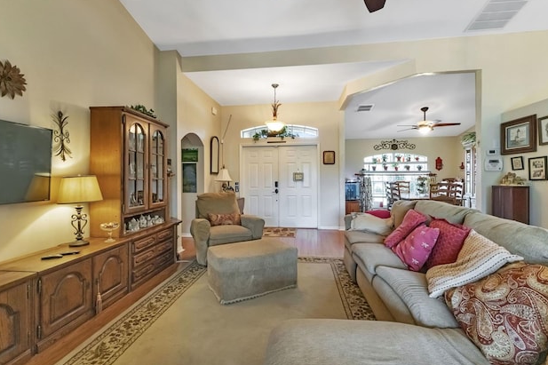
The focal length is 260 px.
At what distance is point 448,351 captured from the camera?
1.16 metres

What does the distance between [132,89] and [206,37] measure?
1339 mm

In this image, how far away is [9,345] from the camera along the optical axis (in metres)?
1.66

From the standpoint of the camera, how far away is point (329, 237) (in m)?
5.32

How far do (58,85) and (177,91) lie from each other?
1.95m

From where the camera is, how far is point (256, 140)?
250 inches

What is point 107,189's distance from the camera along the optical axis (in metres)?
2.79

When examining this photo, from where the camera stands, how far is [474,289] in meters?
1.39

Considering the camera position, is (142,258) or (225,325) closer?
(225,325)

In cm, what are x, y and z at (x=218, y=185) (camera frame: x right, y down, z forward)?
(-132, 7, 618)

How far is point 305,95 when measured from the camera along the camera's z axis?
5.65 meters

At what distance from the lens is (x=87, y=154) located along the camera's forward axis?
2.80 metres

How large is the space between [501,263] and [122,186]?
127 inches

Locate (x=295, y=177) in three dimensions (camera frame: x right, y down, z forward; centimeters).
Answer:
(53, -13, 636)

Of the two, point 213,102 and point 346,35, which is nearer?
point 346,35

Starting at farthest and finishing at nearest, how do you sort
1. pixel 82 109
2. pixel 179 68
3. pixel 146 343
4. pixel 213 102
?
pixel 213 102 → pixel 179 68 → pixel 82 109 → pixel 146 343

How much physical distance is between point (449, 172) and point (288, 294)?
27.5 ft

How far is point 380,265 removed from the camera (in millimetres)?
2194

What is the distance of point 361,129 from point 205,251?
21.0 ft

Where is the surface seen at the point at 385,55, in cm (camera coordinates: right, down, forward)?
(174, -198, 404)

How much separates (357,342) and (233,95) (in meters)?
5.35

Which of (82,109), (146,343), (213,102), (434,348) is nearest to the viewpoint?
(434,348)

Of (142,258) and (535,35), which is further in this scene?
(535,35)
